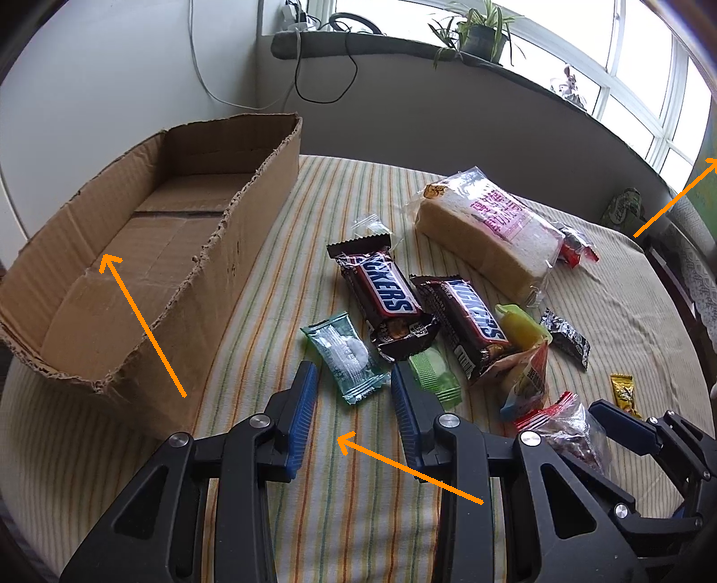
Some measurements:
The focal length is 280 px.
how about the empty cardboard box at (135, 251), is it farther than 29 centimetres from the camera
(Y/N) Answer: N
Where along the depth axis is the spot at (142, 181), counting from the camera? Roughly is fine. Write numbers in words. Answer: twenty centimetres
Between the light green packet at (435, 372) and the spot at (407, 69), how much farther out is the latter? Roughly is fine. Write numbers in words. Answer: thirty-two centimetres
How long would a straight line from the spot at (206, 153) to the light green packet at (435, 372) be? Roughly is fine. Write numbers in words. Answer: twenty-nine centimetres
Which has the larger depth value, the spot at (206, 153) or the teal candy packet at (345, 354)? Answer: the spot at (206, 153)
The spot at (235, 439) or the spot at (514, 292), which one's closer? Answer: the spot at (235, 439)
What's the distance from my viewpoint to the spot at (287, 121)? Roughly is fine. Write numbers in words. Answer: twenty-one centimetres
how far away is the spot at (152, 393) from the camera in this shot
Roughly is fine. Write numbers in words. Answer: seven centimetres
